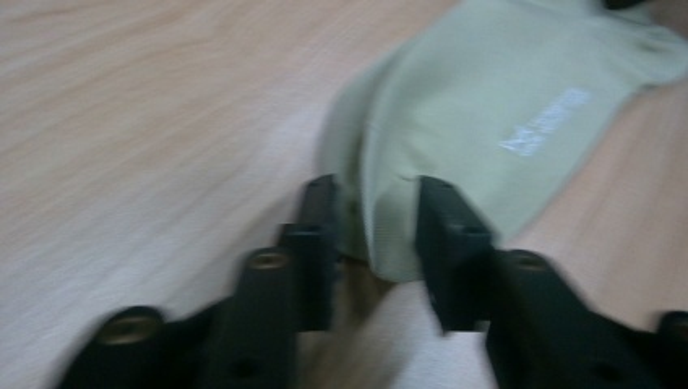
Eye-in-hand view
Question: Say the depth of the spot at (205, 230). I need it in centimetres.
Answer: The camera is 11.0 cm from the spot at (205, 230).

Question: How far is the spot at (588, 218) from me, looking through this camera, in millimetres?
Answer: That's 132 mm.

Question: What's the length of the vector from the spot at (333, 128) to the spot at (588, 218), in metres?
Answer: About 0.102 m apart.

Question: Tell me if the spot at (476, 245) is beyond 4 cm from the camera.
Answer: Yes.

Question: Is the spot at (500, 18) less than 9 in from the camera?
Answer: Yes.

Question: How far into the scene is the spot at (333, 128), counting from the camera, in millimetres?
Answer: The camera is 129 mm from the spot at (333, 128).

